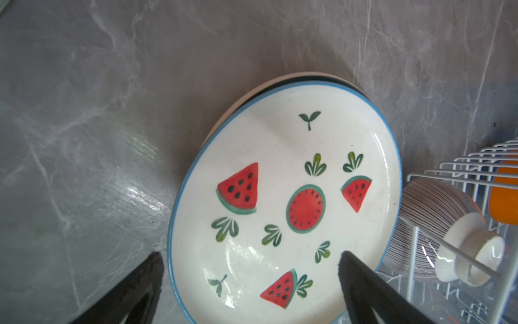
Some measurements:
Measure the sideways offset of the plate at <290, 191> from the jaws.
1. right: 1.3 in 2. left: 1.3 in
1. right: 1.3 in

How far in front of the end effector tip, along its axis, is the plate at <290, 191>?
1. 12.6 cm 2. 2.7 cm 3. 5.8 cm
3. 5.8 cm

